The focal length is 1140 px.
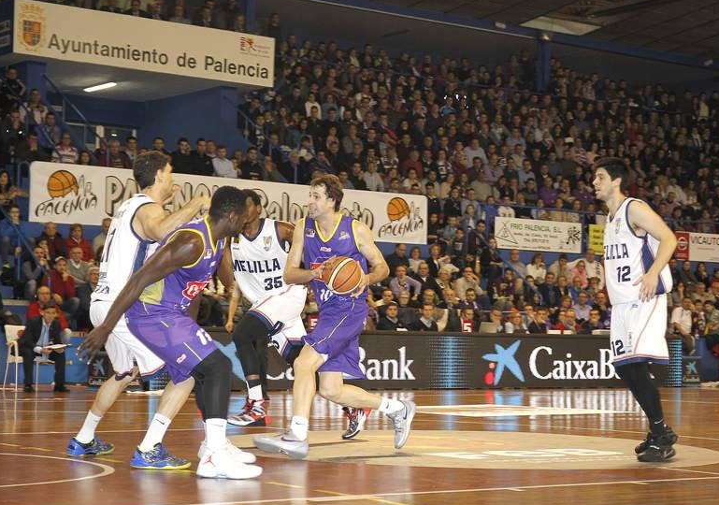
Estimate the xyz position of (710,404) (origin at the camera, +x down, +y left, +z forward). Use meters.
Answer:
(2.30, -5.31, 17.21)

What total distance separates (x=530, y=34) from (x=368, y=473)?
92.5ft

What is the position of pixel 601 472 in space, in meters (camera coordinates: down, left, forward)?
(1.52, -1.67, 7.84)

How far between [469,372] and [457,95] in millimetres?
11967

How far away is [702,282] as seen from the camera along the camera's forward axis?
2906cm

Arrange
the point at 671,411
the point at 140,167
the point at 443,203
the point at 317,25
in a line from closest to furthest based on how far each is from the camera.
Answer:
the point at 140,167 < the point at 671,411 < the point at 443,203 < the point at 317,25

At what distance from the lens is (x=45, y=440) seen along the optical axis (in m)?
9.55

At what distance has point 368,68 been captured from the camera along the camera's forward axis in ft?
98.6

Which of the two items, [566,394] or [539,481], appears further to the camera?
[566,394]

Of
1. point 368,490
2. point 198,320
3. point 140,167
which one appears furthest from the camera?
point 198,320

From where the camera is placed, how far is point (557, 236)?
2663 centimetres

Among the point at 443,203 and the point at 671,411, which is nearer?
the point at 671,411

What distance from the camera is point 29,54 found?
22410mm

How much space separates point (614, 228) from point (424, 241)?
15.7 metres

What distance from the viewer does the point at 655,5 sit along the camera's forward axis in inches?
1245

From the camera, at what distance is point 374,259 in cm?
911

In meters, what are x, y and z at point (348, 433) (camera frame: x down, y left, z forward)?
(1.60, 0.10, 10.06)

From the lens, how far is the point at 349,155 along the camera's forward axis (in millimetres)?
26250

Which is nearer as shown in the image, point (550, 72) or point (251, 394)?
point (251, 394)

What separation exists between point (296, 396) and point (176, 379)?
1136 mm

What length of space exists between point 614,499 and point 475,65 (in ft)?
104

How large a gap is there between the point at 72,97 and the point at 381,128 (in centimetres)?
768

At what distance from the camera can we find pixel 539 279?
84.2ft
